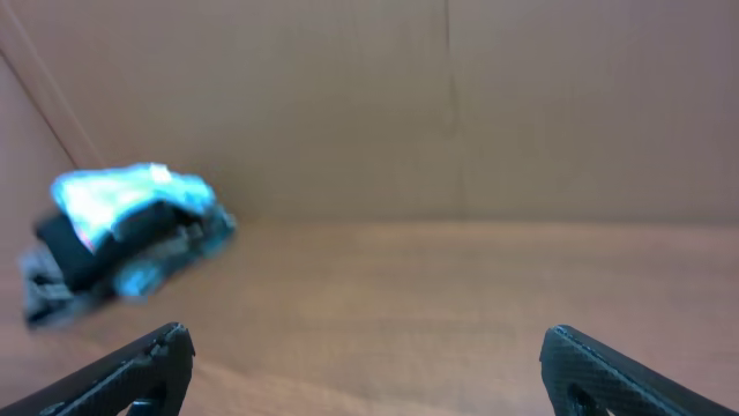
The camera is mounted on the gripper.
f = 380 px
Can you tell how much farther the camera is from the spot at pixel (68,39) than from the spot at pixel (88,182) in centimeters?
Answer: ~15.4cm
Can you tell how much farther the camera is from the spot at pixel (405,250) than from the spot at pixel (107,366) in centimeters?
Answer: ~52.3cm
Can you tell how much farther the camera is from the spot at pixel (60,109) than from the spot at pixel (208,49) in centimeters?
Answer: ~18.2cm
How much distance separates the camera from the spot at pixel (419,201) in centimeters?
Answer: ~67.1cm
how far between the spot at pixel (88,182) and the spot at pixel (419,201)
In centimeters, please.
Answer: ~53.9cm
